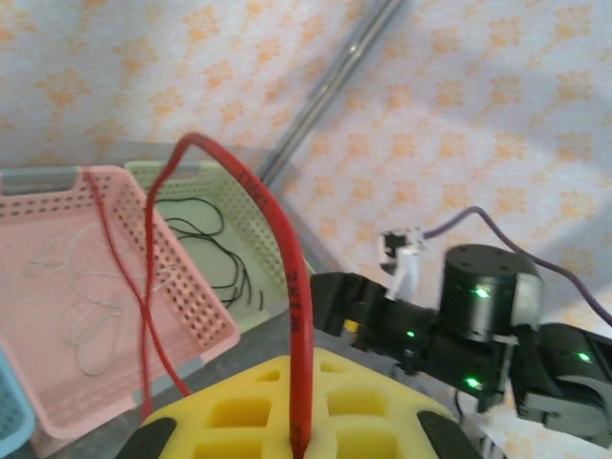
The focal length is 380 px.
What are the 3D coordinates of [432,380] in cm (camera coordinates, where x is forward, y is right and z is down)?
(76.0, 26.7, 30.4)

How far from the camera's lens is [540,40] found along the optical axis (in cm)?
59.8

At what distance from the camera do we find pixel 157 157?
0.638 meters

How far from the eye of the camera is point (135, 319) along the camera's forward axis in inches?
18.38

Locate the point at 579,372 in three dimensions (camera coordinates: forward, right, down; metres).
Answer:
(0.268, 0.200, 0.102)

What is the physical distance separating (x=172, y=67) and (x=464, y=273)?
466 mm

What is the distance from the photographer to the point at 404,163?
747 mm

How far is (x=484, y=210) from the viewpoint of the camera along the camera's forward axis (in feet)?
2.263

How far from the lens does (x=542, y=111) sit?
611 mm

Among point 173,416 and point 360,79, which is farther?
point 360,79

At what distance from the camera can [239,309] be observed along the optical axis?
58.2 cm

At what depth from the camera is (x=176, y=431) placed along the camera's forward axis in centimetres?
5.8

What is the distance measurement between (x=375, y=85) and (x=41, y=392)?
717 mm

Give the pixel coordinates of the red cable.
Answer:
(283,251)

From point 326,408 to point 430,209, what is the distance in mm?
718

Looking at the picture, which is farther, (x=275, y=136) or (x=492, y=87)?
(x=275, y=136)

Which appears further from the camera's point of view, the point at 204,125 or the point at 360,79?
the point at 360,79

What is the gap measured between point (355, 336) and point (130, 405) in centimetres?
20.8
